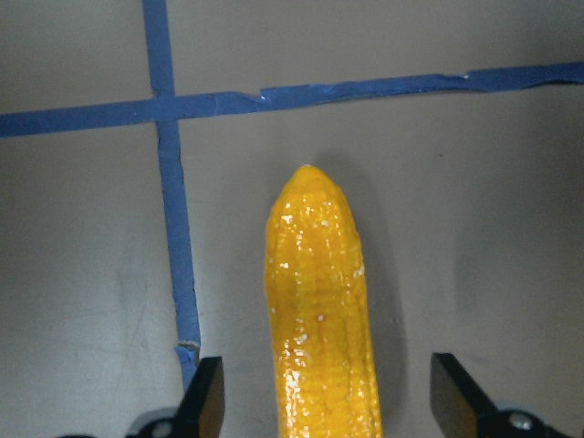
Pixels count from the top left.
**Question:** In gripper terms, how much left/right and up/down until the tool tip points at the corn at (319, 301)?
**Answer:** Relative to where the gripper currently aims, the corn at (319, 301) lies 0.3 centimeters to the left and 2.9 centimeters up.

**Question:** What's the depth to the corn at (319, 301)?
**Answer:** The corn at (319, 301) lies at roughly 15.5 centimeters from the camera.

